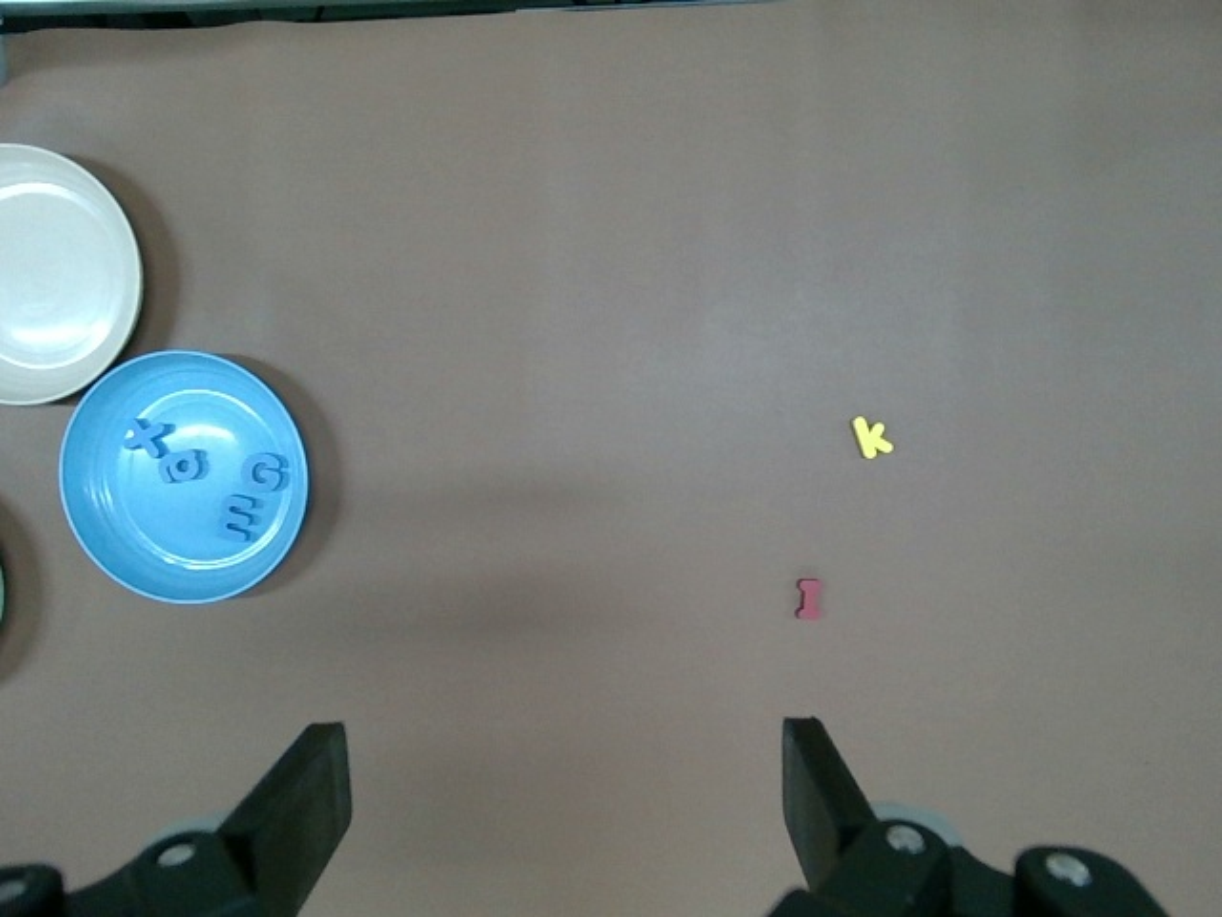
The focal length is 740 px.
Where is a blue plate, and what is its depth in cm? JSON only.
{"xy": [184, 476], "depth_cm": 58.7}
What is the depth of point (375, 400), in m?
0.588
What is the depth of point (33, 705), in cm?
61.4
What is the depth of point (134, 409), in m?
0.588
